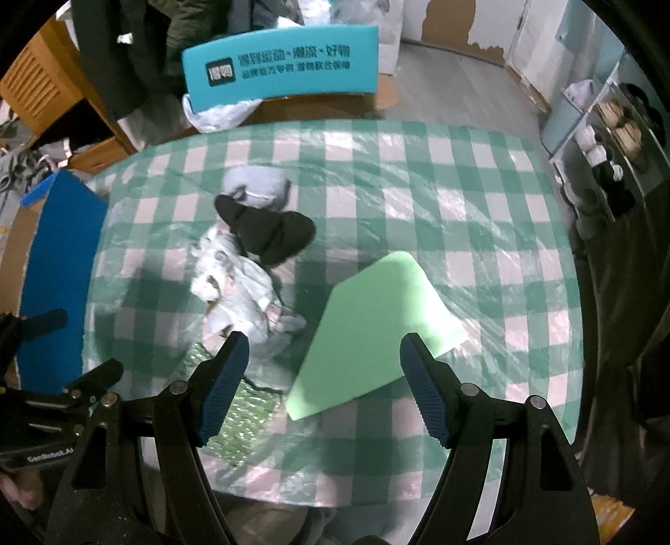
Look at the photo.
[INFO] distant one of pixel <173, 186>, pixel <256, 252>: pixel <173, 186>
[INFO] range to pixel <276, 159>: 27.0cm
[INFO] 3D dist pixel <256, 252> to pixel <300, 189>: 8.8cm
[INFO] farther one between pixel <259, 112> and pixel <345, 463>: pixel <259, 112>
[INFO] pixel <300, 189> depth (from camera): 26.3cm
[INFO] viewer distance to pixel <406, 322>: 22.2cm
[INFO] range pixel <276, 159> to pixel <259, 112>: 23.6cm
